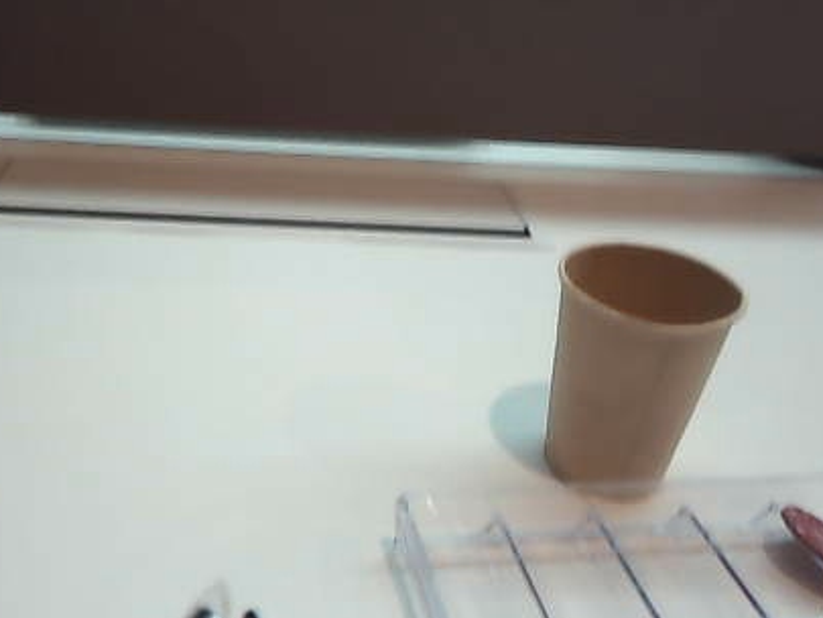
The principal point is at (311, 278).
Write the position of the red chip relative to the camera as x, y, z, in cm, using the axes x forward, y right, z down.
(36.9, 19.7, 10.0)
In cm, what is the displacement from the camera's optical center to the tan paper cup? Use the axes x forward, y right, z down.
(35.1, 13.3, 2.8)
